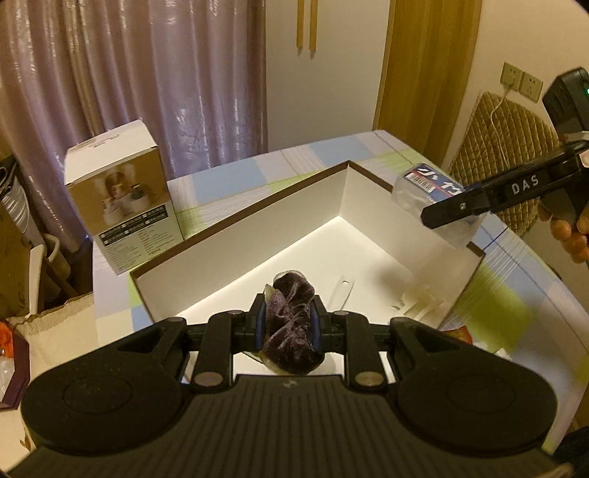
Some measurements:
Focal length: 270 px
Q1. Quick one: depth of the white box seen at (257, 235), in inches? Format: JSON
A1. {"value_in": 14}

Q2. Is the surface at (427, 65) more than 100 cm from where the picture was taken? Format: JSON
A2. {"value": false}

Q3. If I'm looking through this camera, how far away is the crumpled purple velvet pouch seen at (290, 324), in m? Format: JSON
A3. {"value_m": 0.13}

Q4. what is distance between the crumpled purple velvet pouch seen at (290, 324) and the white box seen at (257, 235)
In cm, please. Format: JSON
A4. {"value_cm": 24}

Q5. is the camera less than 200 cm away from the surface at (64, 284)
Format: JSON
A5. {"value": true}

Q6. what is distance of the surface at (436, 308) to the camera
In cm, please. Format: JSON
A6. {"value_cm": 33}

